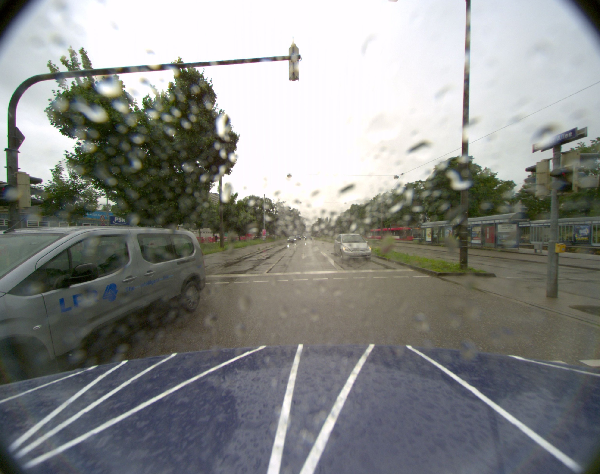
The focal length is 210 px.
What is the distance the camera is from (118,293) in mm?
2789

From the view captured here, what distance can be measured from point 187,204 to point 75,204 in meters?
9.04

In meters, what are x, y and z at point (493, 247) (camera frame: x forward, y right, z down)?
(19.12, 17.43, 0.69)

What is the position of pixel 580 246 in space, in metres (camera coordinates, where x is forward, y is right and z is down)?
(21.39, 28.35, 0.75)

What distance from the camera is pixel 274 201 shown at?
63383mm

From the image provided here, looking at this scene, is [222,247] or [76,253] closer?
[76,253]

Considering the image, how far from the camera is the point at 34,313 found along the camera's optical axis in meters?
1.96

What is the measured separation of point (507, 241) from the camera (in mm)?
17951

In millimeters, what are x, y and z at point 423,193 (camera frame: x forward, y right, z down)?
(59860, 34608, -13019)

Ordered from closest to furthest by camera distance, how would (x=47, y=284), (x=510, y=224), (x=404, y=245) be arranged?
(x=47, y=284) → (x=510, y=224) → (x=404, y=245)

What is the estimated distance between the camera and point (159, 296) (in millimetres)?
3561

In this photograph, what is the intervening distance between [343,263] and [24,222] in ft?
119

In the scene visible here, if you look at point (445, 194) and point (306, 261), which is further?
point (445, 194)

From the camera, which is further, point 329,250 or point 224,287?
point 329,250

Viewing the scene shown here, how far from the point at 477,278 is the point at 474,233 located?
58.5ft

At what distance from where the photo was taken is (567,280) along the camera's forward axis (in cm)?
769

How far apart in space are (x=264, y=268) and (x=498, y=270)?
1115 cm

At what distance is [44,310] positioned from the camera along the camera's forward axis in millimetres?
2042

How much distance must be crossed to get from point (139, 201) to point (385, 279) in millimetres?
13070

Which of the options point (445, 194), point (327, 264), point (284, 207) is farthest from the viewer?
point (284, 207)

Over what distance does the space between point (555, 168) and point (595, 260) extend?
13982 mm

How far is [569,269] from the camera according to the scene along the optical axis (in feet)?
34.9

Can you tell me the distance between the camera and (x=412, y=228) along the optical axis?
44563mm
